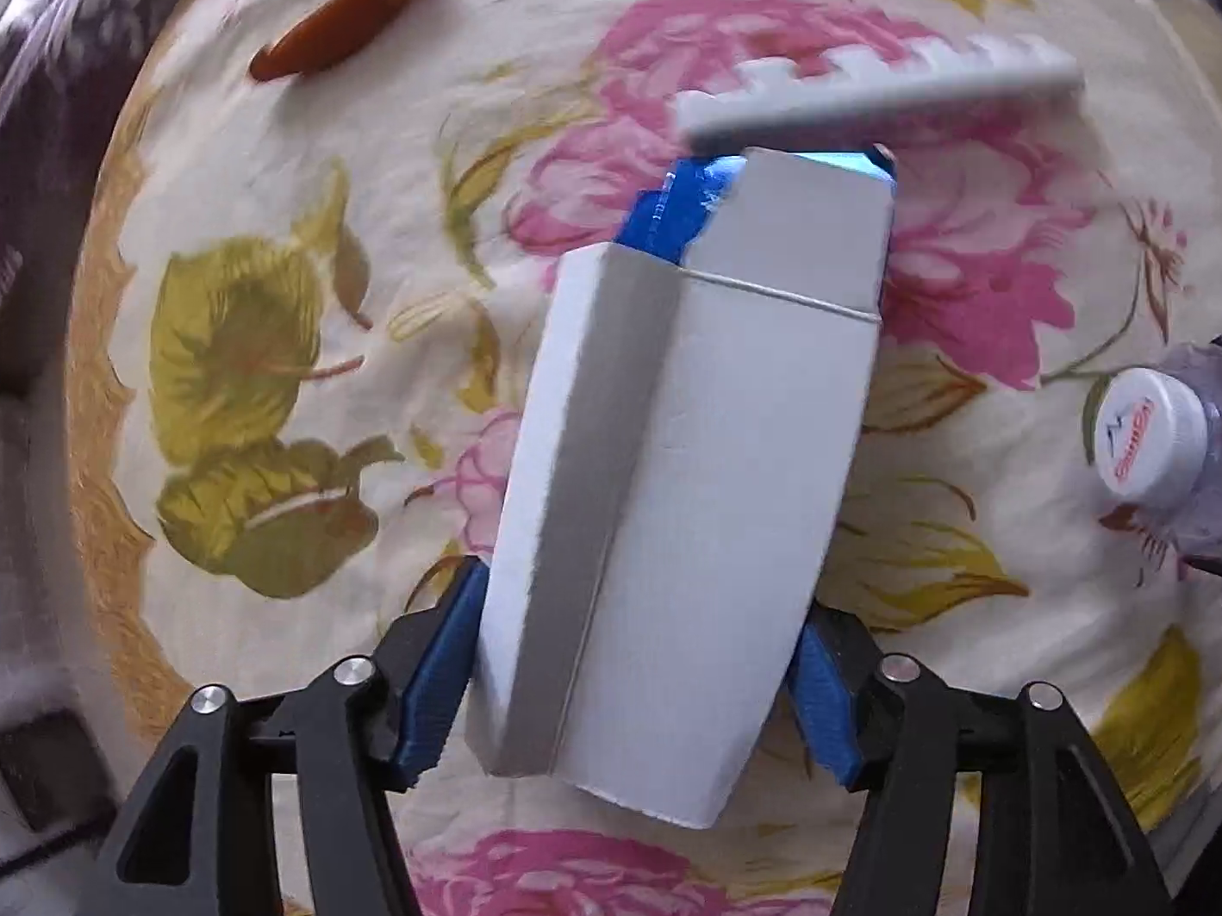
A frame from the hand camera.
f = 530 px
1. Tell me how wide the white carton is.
The white carton is approximately 5.5 cm in width.
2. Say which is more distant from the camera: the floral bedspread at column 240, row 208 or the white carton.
Comparing the white carton and the floral bedspread, the more distant object is the floral bedspread.
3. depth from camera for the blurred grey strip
The camera is separated from the blurred grey strip by 8.8 cm.
